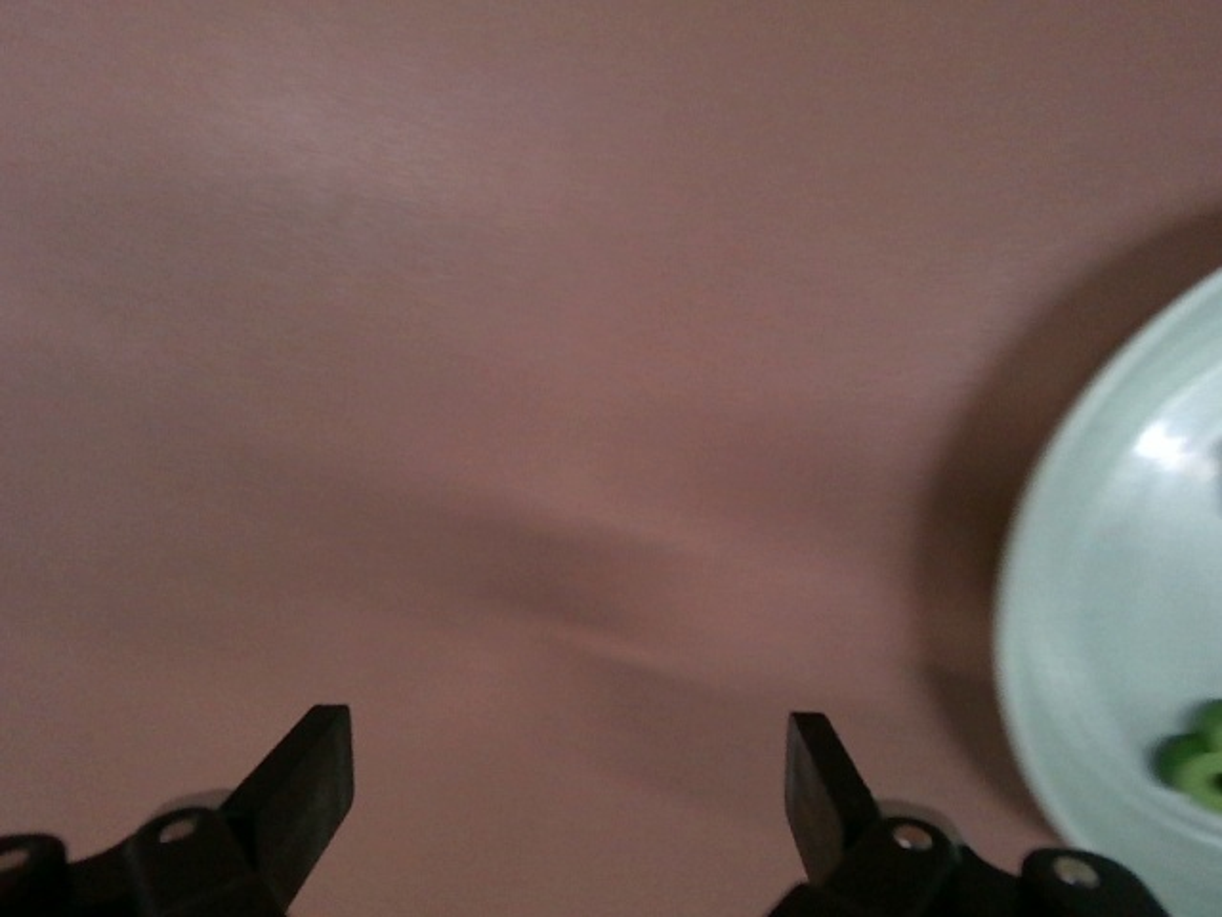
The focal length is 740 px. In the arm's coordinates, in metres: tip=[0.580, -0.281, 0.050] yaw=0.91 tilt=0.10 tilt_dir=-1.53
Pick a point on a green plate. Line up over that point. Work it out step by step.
Green plate: pixel (1089, 629)
Spot straight below the gripper: (596, 648)
Gap right in the picture ≈ 0.136 m
Gap up in the picture ≈ 0.009 m
Picture right, in the arm's axes = (cos(yaw), sin(yaw)) = (cos(0.91), sin(0.91)) = (0.614, 0.790)
Picture up, in the arm's axes = (-sin(yaw), cos(yaw)) = (-0.790, 0.614)
Move = gap right × picture right + gap up × picture up = 0.136 × (0.614, 0.790) + 0.009 × (-0.790, 0.614) = (0.076, 0.113) m
Target = tip + move = (0.580, -0.281) + (0.076, 0.113) = (0.656, -0.168) m
Length of the move = √(0.076² + 0.113²) = 0.136 m
Lined up before moving (within 0.02 m)? 0.136 ≥ 0.02, so no
